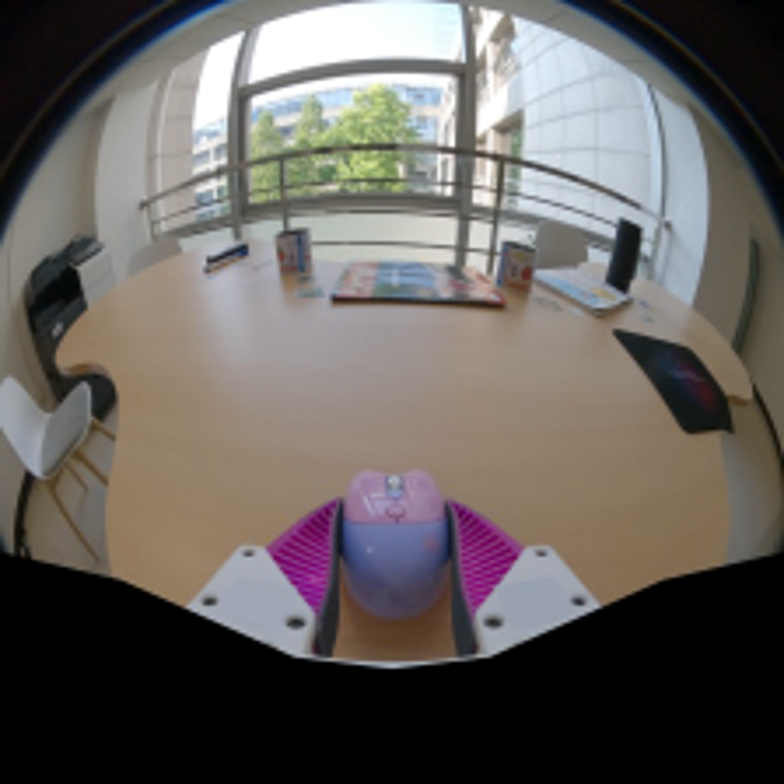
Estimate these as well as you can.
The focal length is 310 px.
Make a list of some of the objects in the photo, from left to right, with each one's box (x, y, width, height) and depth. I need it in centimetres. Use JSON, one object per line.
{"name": "colorful board game box", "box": [332, 259, 172, 49], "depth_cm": 51.8}
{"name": "white chair", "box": [536, 220, 52, 50], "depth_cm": 118.4}

